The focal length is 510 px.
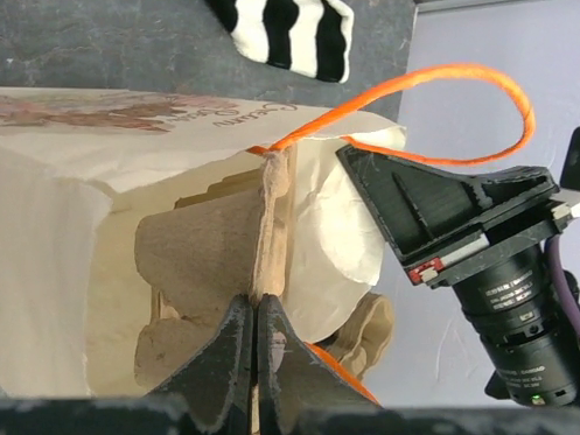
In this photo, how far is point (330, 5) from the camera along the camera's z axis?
672 millimetres

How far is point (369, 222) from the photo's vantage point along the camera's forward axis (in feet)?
1.076

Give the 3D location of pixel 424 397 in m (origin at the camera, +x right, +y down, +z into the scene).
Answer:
(0.225, 0.304, 0.848)

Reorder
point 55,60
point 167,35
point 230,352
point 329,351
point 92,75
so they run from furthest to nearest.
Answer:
1. point 329,351
2. point 167,35
3. point 92,75
4. point 55,60
5. point 230,352

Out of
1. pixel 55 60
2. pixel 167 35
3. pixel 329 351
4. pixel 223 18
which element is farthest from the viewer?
pixel 329 351

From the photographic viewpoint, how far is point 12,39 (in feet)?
1.249

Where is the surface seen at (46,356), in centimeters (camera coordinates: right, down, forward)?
(-8.0, 4.5, 15.8)

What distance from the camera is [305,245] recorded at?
318mm

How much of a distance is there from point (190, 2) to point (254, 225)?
1.433 feet

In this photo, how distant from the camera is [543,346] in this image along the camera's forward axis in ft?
1.017

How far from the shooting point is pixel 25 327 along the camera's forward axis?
16.5 centimetres

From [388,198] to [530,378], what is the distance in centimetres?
14.3

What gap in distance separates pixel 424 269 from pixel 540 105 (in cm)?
62.2

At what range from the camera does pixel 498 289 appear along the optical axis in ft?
1.009

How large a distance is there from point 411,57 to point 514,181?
690mm

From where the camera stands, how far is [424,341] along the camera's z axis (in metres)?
0.858

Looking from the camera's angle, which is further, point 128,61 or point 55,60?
point 128,61

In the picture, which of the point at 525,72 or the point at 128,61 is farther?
the point at 525,72

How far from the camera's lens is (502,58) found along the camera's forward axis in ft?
2.776

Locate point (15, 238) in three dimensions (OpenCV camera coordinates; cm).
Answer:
(-8.9, 0.7, 15.8)

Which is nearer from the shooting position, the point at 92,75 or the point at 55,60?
the point at 55,60

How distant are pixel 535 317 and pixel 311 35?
47.2 centimetres

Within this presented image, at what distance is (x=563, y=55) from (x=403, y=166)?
624mm
